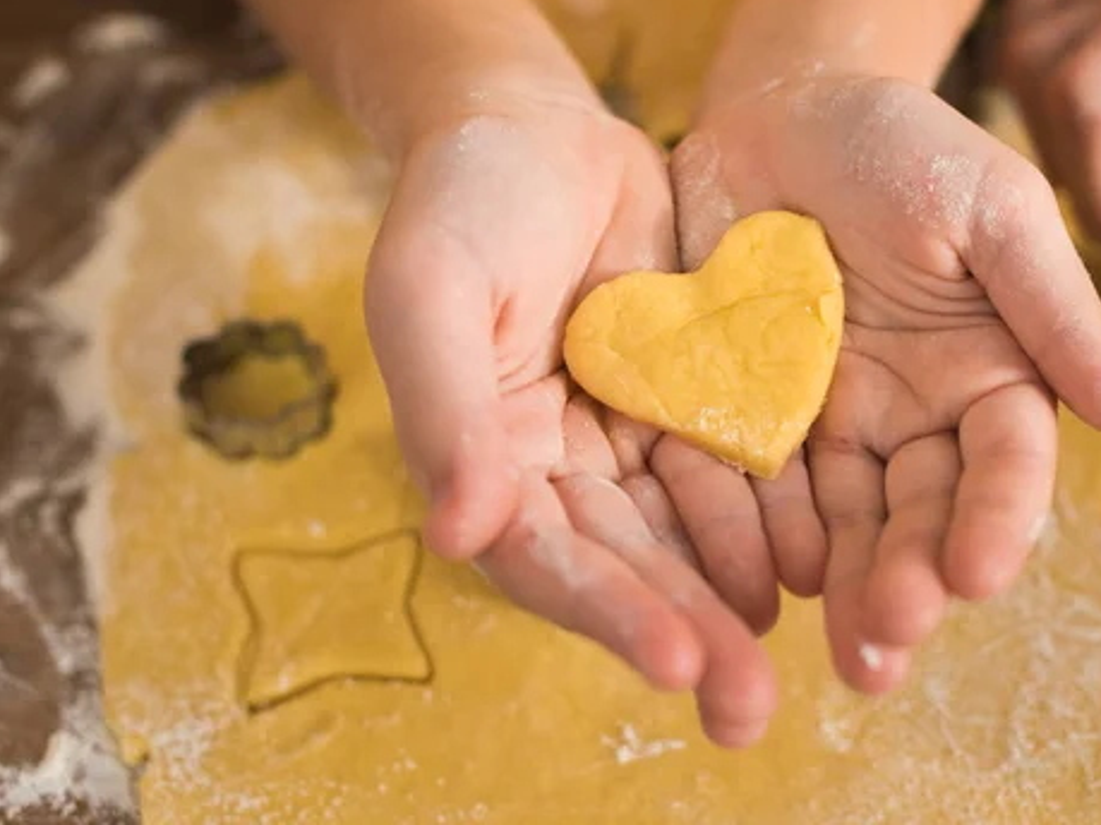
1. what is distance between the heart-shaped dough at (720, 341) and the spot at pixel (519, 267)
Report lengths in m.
~0.044 m
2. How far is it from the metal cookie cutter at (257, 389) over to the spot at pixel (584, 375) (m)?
~0.133 m
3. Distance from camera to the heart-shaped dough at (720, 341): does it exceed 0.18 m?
yes
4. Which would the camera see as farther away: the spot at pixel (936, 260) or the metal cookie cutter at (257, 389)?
the metal cookie cutter at (257, 389)
